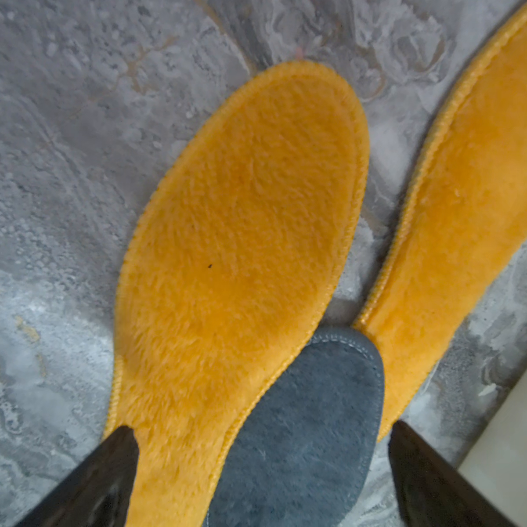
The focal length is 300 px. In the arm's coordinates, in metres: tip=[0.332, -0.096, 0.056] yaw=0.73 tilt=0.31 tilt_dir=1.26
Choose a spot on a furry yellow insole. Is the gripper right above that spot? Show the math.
Furry yellow insole: pixel (243, 236)
Where the gripper would land: (244, 376)
Error right in the picture ~ 0.001 m
Error up in the picture ~ 0.054 m
Picture right, in the arm's axes = (cos(yaw), sin(yaw)) = (cos(0.73), sin(0.73)) = (0.745, 0.667)
Picture up, in the arm's axes = (-sin(yaw), cos(yaw)) = (-0.667, 0.745)
Move = error right * picture right + error up * picture up = 0.001 * (0.745, 0.667) + 0.054 * (-0.667, 0.745) = (-0.035, 0.041) m
Goal = tip + move = (0.332, -0.096) + (-0.035, 0.041) = (0.297, -0.055) m
Distance to move = sqrt((-0.035)**2 + 0.041**2) = 0.054 m
Lined up (within 0.02 m)? 0.054 >= 0.02, so no
